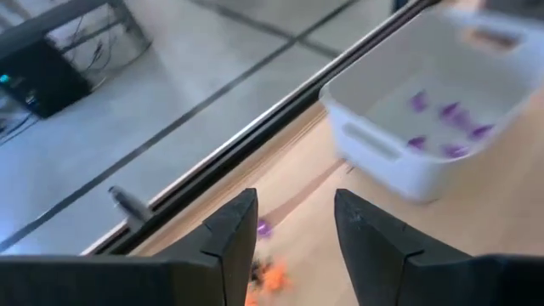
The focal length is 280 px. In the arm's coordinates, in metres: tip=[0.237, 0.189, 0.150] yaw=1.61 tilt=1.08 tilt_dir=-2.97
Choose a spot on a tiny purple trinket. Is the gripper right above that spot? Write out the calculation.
Tiny purple trinket: pixel (265, 229)
Where the gripper would land: (333, 304)
Offset right in the image: about -0.058 m
Offset up in the image: about 0.071 m
Image right, in the arm's axes = (cos(yaw), sin(yaw)) = (cos(1.61), sin(1.61)) = (-0.039, 0.999)
Image up, in the arm's axes = (-sin(yaw), cos(yaw)) = (-0.999, -0.039)
Move = offset right * image right + offset up * image up = -0.058 * (-0.039, 0.999) + 0.071 * (-0.999, -0.039) = (-0.069, -0.061) m
New position = tip + move = (0.237, 0.189) + (-0.069, -0.061) = (0.168, 0.128) m
Distance to move = sqrt((-0.069)^2 + (-0.061)^2) = 0.092 m
Lined up (within 0.02 m)? 0.092 >= 0.02, so no
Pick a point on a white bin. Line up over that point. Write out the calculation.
White bin: pixel (435, 90)
Where the gripper would land: (333, 304)
Offset right in the image: about 0.160 m
Offset up in the image: about 0.228 m
Image right, in the arm's axes = (cos(yaw), sin(yaw)) = (cos(1.61), sin(1.61)) = (-0.039, 0.999)
Image up, in the arm's axes = (-sin(yaw), cos(yaw)) = (-0.999, -0.039)
Move = offset right * image right + offset up * image up = 0.160 * (-0.039, 0.999) + 0.228 * (-0.999, -0.039) = (-0.234, 0.151) m
New position = tip + move = (0.237, 0.189) + (-0.234, 0.151) = (0.003, 0.340) m
Distance to move = sqrt((-0.234)^2 + 0.151^2) = 0.278 m
Lined up already (within 0.02 m)? 0.278 >= 0.02, so no
